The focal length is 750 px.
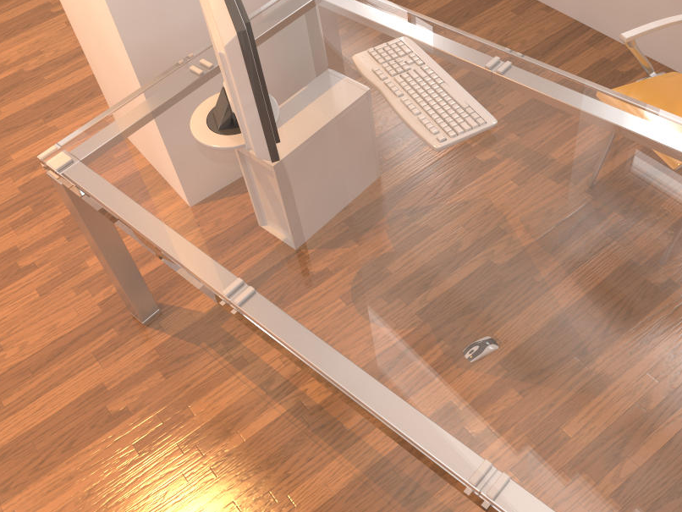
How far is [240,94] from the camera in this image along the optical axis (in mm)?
1703

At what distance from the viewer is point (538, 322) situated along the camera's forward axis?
4.98 feet

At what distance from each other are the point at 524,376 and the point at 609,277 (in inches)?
12.1

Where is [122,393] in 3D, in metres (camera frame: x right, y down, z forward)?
(-0.70, 0.44, 2.43)

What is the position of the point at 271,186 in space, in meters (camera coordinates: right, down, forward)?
(-0.17, -0.17, 1.87)

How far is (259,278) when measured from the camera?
168 cm

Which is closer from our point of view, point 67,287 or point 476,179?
point 476,179

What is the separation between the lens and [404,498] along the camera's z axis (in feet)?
6.84

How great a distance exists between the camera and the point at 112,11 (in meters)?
2.25

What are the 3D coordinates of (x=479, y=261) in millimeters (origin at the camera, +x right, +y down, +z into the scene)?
(303, 11, 1636)

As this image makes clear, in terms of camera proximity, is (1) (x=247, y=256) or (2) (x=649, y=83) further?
(2) (x=649, y=83)

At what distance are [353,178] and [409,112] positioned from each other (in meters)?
0.25

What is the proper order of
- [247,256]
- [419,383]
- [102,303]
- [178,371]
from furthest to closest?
[102,303]
[178,371]
[247,256]
[419,383]

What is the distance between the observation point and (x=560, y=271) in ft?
5.22

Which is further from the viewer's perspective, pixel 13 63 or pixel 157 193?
pixel 13 63

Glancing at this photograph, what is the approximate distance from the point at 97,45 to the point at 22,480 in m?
1.47

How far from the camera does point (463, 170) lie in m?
1.82

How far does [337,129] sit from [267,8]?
0.65m

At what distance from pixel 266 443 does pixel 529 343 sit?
104cm

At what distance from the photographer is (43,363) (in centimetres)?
254

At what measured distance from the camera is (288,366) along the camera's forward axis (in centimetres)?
241

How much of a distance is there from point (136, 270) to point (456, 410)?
137 centimetres

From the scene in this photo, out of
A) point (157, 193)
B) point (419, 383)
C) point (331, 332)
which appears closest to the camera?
point (419, 383)
